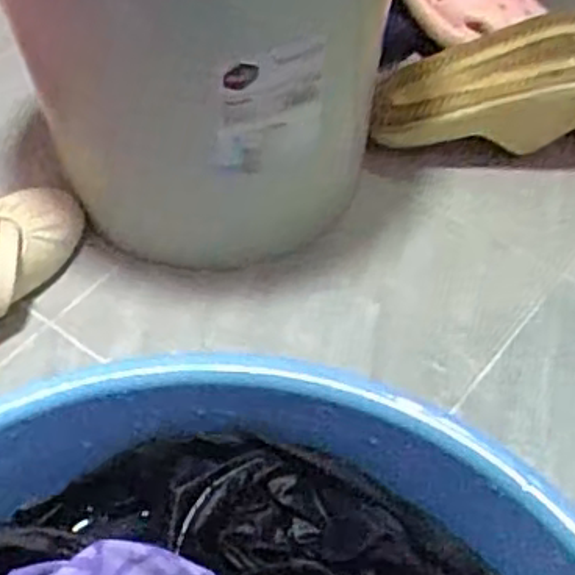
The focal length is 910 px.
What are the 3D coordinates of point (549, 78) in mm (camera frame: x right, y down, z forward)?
(235, -187, 832)

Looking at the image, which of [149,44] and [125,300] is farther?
[125,300]

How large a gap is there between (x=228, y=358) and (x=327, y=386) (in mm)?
58

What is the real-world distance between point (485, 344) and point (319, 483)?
274 mm

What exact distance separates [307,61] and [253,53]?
0.146ft

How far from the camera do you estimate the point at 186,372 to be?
1.702 ft

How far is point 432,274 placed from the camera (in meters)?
0.81

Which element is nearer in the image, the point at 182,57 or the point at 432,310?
the point at 182,57

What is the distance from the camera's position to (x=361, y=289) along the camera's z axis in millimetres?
801

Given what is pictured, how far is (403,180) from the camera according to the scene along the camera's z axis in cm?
89.1

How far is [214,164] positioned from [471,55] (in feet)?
1.09

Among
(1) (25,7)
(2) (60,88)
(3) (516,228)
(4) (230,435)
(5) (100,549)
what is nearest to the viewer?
(5) (100,549)

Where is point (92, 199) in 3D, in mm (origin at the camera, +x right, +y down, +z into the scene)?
(-179, -81, 844)

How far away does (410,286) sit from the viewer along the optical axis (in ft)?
2.64

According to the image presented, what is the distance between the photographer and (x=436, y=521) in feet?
1.70

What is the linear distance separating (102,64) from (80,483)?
31.8cm

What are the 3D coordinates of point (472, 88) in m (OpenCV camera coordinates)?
(0.169, -0.181, 0.846)

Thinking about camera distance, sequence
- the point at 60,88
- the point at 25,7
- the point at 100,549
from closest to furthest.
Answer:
the point at 100,549 < the point at 25,7 < the point at 60,88

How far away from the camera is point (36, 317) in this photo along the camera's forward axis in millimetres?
773

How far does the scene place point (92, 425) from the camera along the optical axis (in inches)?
20.66

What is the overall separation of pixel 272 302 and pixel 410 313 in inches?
4.70

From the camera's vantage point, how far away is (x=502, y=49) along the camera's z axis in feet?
2.86

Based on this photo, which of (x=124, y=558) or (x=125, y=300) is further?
(x=125, y=300)
